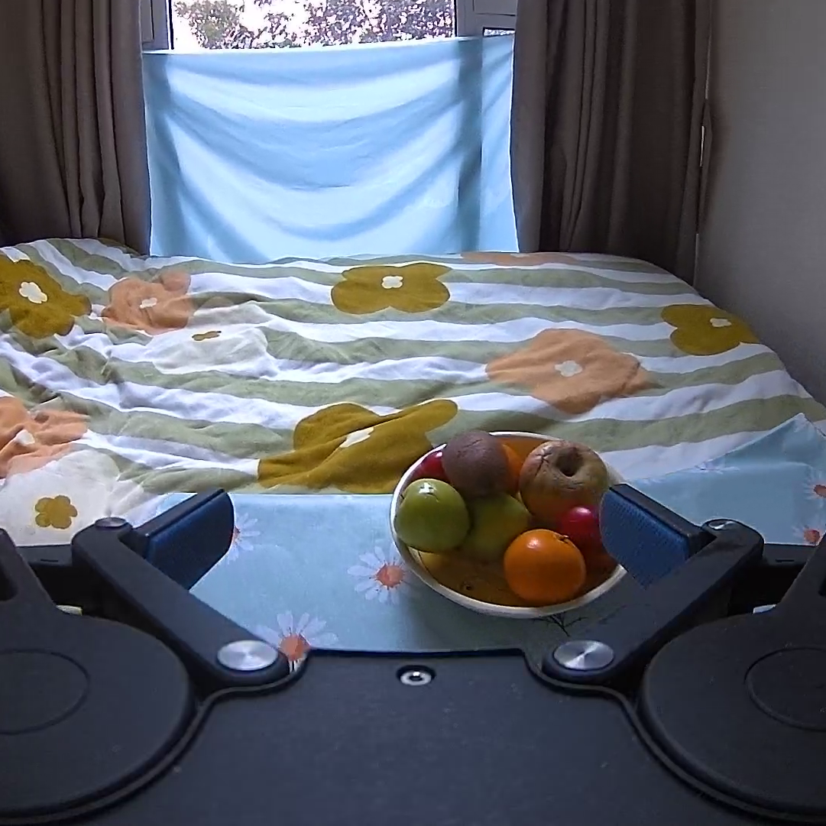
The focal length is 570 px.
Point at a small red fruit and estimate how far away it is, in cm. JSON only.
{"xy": [579, 520], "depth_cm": 38.8}
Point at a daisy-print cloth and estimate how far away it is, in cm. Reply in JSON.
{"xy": [316, 575], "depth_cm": 41.8}
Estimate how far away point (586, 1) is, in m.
1.234
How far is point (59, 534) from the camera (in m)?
0.642
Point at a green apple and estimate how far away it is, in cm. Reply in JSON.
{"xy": [431, 513], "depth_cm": 38.8}
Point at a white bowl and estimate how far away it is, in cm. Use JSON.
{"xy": [406, 552], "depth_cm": 39.5}
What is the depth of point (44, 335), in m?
1.029
